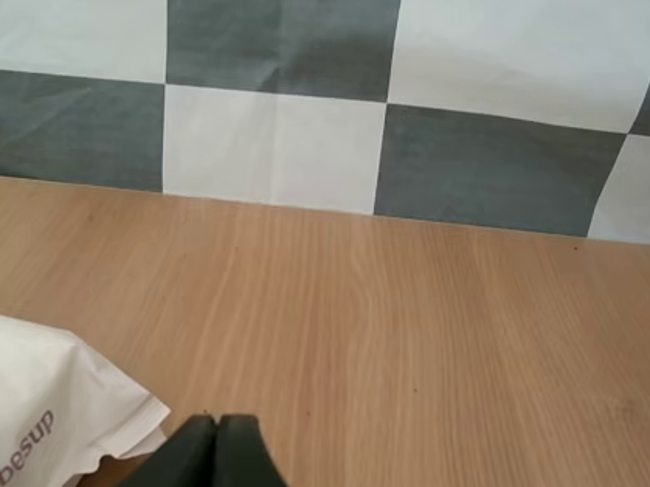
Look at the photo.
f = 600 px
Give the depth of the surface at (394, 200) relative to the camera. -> Estimated at 17.6in.
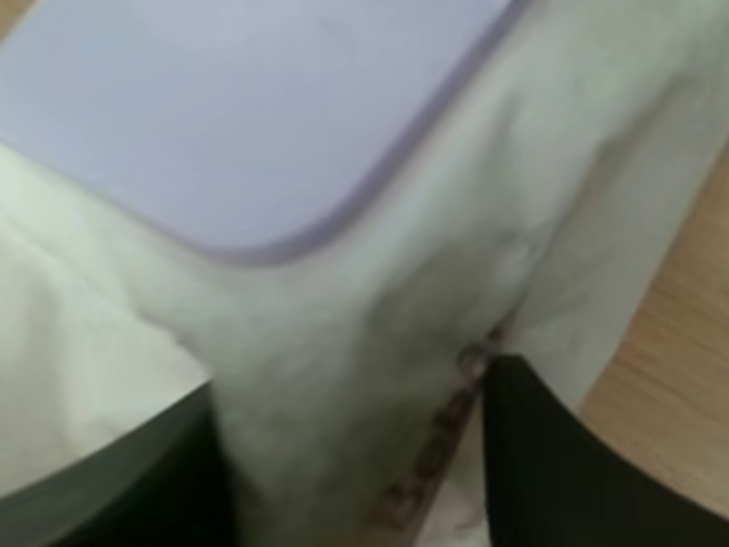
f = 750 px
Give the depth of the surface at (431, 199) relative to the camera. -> Estimated at 4.0in.
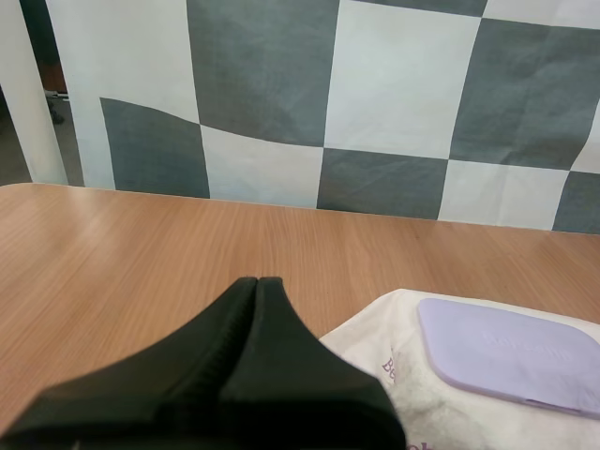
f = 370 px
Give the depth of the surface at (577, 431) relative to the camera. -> Estimated at 6.5in.
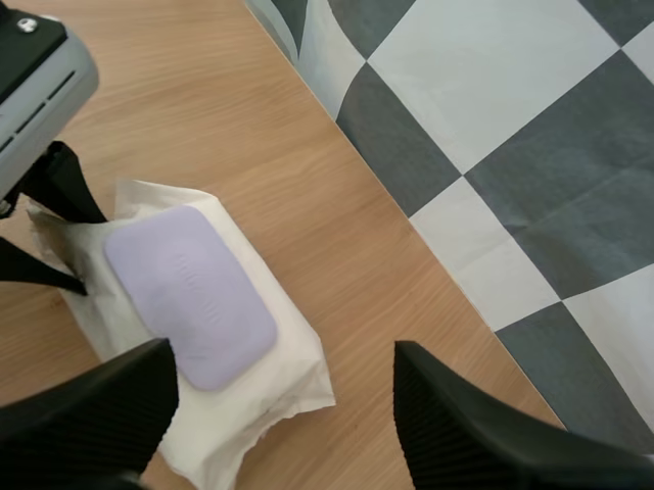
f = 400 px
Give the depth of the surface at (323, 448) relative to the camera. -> Estimated at 12.2in.
